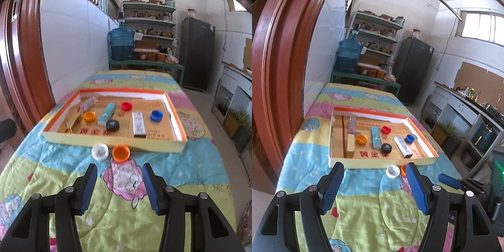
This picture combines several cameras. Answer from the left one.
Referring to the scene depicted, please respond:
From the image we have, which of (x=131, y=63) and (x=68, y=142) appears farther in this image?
(x=131, y=63)

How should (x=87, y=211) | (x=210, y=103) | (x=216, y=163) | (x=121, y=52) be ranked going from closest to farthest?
(x=87, y=211) → (x=216, y=163) → (x=121, y=52) → (x=210, y=103)

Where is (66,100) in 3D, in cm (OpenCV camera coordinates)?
(-22.5, -10.2, 40.9)

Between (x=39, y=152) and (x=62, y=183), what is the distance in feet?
0.356

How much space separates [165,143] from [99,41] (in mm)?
960

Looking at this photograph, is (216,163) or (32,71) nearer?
(216,163)

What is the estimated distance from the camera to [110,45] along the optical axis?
1087 millimetres

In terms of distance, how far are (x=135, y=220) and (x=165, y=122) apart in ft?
0.761

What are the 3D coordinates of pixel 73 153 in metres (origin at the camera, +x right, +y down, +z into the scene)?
(-0.103, 0.054, 0.215)

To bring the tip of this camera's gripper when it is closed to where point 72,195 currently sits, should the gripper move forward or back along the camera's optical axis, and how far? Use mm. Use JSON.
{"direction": "back", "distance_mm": 61}

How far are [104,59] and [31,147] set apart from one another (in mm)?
1009

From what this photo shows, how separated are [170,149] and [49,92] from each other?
420 millimetres

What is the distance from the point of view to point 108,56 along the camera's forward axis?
3.646 feet

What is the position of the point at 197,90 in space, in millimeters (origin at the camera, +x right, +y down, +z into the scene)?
(1494, -771, 2069)

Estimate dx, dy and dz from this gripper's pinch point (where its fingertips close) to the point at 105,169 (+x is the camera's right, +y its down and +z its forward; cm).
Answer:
(-3.0, 2.7, 6.5)

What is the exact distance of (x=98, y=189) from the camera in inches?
6.34

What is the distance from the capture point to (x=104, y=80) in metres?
0.575

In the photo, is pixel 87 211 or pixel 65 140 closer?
pixel 87 211

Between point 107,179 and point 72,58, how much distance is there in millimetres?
550

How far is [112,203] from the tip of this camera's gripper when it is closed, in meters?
0.069

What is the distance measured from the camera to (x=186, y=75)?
1909mm

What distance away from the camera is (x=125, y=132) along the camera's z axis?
0.855 ft

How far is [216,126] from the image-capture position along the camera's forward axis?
1145 millimetres

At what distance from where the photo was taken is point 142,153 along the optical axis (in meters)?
0.217

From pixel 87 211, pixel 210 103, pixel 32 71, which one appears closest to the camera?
pixel 87 211

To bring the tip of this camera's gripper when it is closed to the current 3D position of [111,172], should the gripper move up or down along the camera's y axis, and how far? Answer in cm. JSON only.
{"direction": "down", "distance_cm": 3.0}

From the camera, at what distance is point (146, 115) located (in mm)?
309
